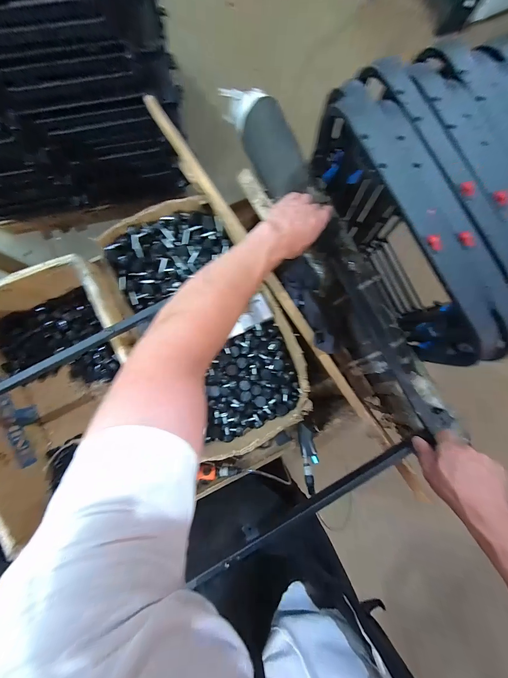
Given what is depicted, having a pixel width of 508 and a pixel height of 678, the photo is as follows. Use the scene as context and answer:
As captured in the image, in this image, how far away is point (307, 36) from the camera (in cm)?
155.3

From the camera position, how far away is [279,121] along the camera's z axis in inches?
22.52

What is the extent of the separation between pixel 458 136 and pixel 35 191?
1.626 metres

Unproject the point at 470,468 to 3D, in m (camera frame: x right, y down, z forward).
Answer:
(0.337, 0.201, 0.393)

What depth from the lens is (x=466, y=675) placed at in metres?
1.141

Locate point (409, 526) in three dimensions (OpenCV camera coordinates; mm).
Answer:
(881, 1061, 1427)

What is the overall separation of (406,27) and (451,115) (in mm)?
1789

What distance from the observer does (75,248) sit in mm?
1478

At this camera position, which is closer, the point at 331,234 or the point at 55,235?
the point at 331,234

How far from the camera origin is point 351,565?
1.593 meters

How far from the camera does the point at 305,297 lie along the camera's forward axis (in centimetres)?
54.7

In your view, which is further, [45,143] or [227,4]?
[227,4]

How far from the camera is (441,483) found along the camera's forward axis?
0.396 meters

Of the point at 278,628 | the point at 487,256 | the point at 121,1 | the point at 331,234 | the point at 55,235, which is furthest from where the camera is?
the point at 55,235

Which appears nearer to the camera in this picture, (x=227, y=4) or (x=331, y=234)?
(x=331, y=234)

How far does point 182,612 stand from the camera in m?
0.152

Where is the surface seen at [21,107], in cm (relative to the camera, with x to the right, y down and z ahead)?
(-73.1, -72.5, 79.1)

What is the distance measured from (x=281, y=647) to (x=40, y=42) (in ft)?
4.370

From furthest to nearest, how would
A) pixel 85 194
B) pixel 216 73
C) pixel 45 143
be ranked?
pixel 216 73 > pixel 85 194 > pixel 45 143

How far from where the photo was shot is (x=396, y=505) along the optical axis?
1501mm

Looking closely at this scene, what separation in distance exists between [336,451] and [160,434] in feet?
2.980

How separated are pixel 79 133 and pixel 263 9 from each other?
4.866 feet

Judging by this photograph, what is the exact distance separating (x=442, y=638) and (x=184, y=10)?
363.3 cm
